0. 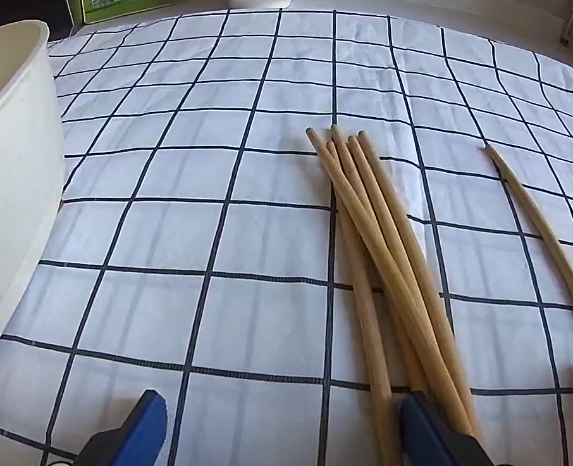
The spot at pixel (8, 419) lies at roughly 10.5 cm from the camera.
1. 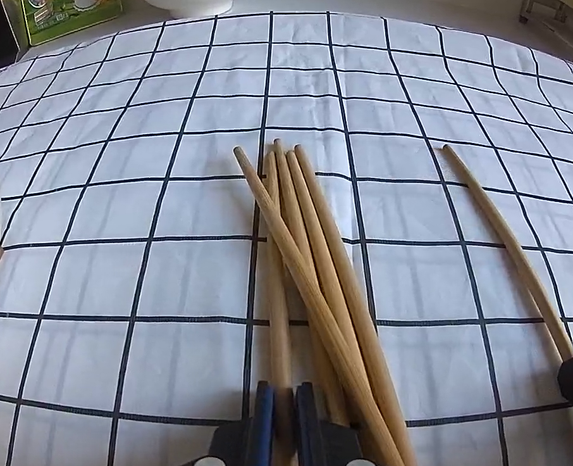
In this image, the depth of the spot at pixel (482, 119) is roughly 23.5 cm.
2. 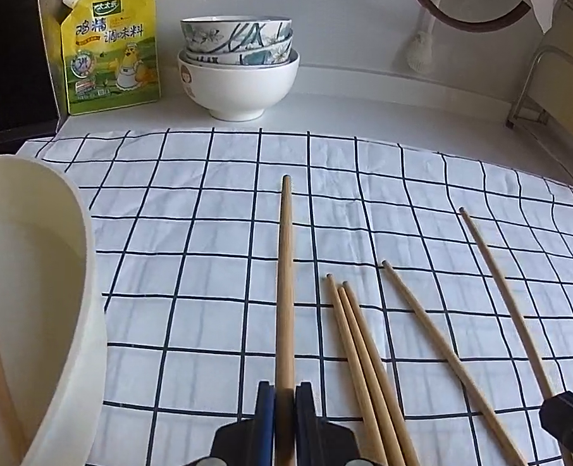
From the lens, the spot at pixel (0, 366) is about 16.6 cm away.
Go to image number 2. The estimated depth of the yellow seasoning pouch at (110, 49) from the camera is 41.9 cm.
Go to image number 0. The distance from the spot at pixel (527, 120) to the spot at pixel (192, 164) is 23.5 cm.
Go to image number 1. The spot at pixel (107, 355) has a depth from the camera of 13.2 cm.
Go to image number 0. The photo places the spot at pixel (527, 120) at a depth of 24.0 cm.
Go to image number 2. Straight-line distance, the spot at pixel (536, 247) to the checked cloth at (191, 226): 32.6 cm.
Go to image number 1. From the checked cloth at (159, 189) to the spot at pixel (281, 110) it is 8.9 cm.
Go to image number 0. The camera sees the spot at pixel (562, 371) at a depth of 12.0 cm.
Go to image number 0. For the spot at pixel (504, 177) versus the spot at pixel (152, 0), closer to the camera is the spot at pixel (504, 177).
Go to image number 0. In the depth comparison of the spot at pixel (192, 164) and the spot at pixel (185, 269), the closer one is the spot at pixel (185, 269).
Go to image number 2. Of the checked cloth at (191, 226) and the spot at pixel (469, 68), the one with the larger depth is the spot at pixel (469, 68).
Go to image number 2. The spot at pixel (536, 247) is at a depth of 33.0 cm.
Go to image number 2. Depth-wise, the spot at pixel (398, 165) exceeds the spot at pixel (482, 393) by 16.4 cm.
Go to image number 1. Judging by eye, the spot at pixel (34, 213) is 18.2 cm from the camera.
